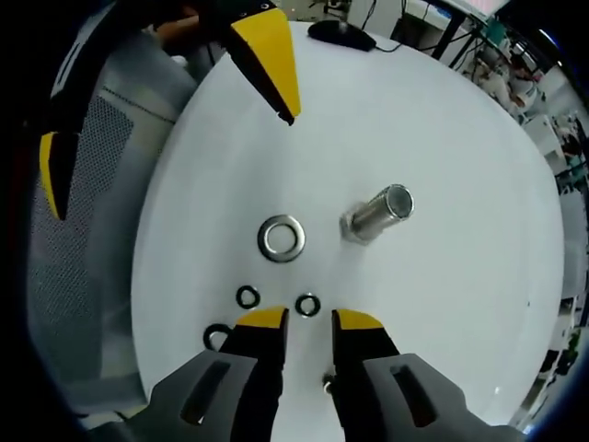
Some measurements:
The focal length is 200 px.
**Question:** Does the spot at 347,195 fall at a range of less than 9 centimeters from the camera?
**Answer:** No.

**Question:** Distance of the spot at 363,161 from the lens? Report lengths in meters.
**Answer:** 0.161 meters.

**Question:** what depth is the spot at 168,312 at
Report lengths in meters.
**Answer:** 0.130 meters.

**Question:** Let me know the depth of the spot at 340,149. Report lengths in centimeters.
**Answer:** 16.2 centimeters.

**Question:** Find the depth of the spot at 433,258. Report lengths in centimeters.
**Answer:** 14.6 centimeters.

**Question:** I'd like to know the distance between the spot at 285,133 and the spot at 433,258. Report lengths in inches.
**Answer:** 6.9 inches.

